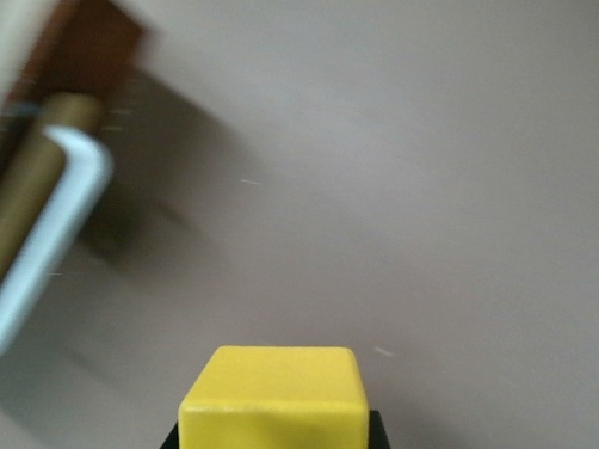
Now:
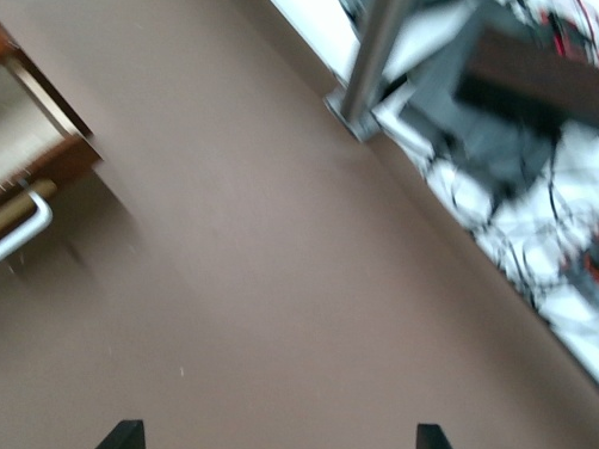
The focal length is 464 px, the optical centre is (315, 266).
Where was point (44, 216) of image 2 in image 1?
[91, 162]
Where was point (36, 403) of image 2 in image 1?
hidden
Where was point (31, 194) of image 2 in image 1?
[50, 127]
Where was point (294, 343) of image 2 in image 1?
[556, 265]
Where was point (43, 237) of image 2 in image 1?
[118, 202]
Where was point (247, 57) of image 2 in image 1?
out of view
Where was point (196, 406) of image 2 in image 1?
[418, 399]
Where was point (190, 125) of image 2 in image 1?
out of view
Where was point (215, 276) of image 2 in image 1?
[392, 188]
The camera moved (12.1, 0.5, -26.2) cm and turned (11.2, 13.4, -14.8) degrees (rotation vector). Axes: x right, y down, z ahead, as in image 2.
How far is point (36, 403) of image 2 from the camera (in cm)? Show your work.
Same point in image 1: hidden, so can't triangulate
Depth ≈ 61.3 cm
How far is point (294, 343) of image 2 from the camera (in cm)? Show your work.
Same point in image 1: (556, 265)
Lens distortion: small
Corrected for the turn = (556, 265) rotated by (-11.2, -13.4, 14.8) degrees = (418, 398)
Parallax in x = 418 − 294 = 124 px
Pixels from centre = 418 − 315 = 103 px
Depth = (focal length × move right − pixels from centre × move ahead) ÷ parallax = (464 × 12.1 − 103 × (-26.2)) ÷ 124 = (5614.4 − (-2698.6)) ÷ 124 = 8313 ÷ 124 = 67.0 cm
